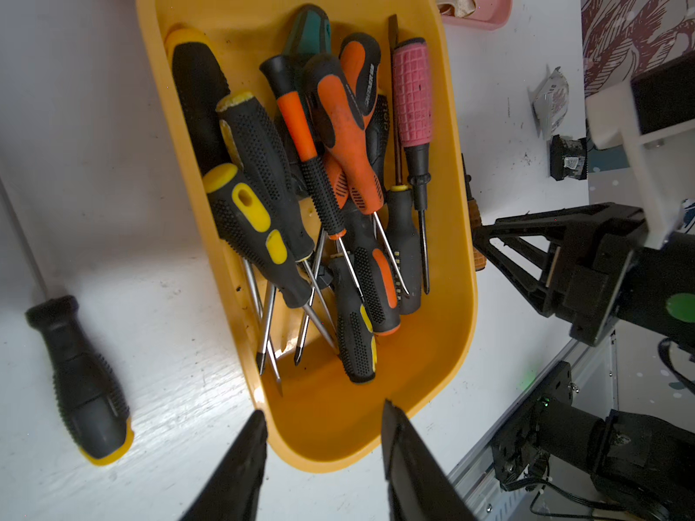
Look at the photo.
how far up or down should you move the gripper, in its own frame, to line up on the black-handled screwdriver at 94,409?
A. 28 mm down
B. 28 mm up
A
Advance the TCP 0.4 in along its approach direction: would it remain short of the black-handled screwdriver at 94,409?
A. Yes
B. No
A
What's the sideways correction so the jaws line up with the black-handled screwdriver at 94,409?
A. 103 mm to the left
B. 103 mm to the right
A
